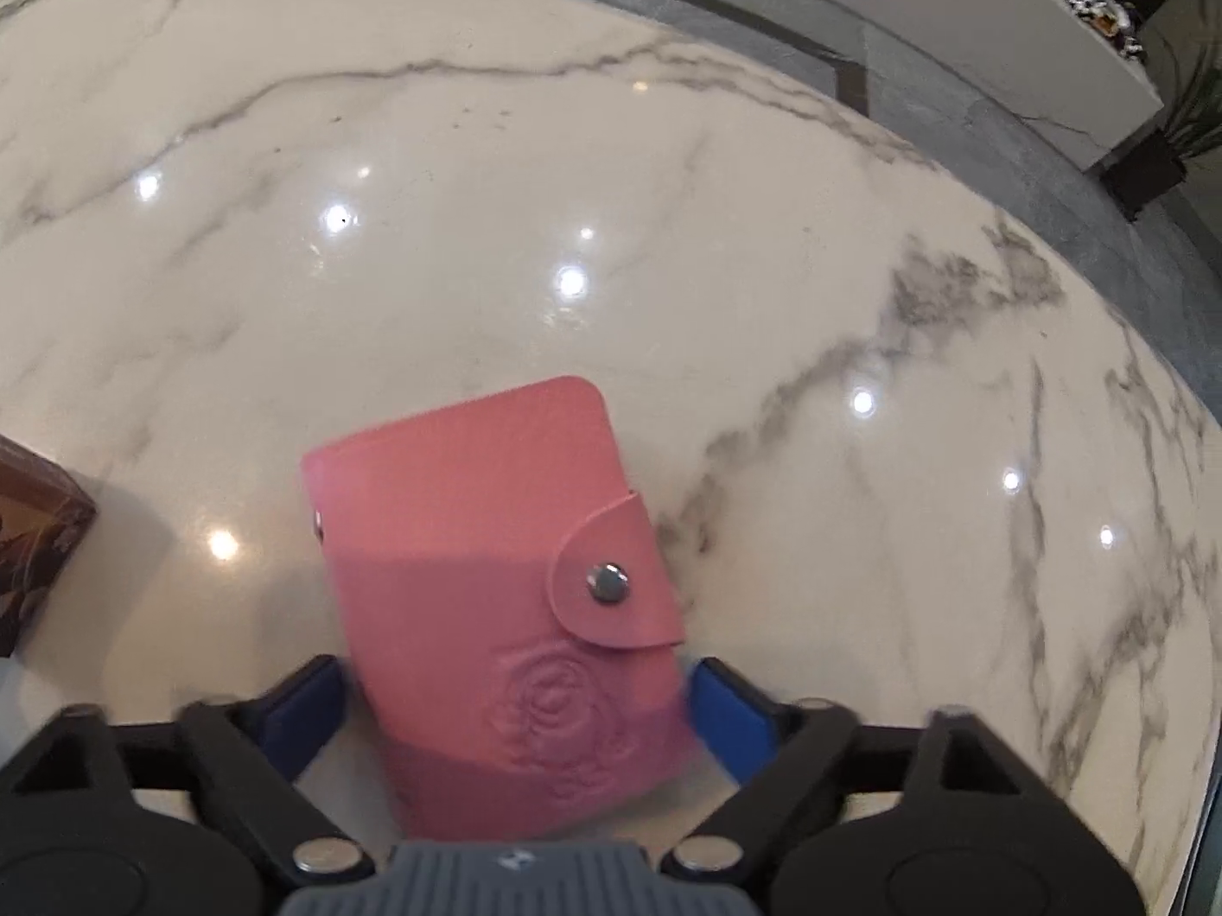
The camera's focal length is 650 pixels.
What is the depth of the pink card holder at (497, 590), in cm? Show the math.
True size ≈ 7.3 cm
Edges: (351, 662), (666, 572)
Size in pixels = sqrt((666 - 351)^2 + (662 - 572)^2) = 328 px
Depth = focal length * true size / size in pixels = 650 * 7.3 / 328 = 14.5 cm
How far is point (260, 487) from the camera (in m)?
0.177
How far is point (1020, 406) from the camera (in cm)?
21.4
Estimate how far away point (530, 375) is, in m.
0.191
